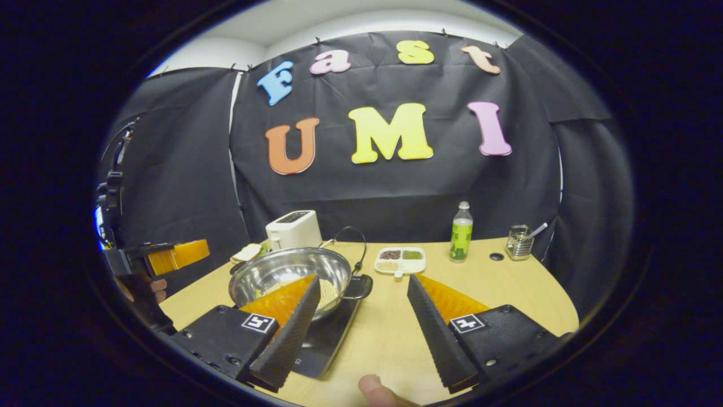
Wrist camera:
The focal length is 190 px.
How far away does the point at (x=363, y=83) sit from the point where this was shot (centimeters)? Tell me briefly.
The distance between the lens and the point at (x=363, y=83) is 68.9 cm.

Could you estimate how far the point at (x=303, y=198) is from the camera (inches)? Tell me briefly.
Measured from the camera, the point at (x=303, y=198) is 33.5 in away.

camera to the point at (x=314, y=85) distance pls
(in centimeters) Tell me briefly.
From where the picture was taken, the point at (x=314, y=85) is about 70.3 cm away.

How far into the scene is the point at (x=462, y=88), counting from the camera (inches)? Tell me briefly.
From the viewpoint of this photo, the point at (x=462, y=88) is 22.9 in away.

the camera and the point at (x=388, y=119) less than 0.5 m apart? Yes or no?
No

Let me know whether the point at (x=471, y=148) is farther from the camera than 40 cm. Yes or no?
Yes

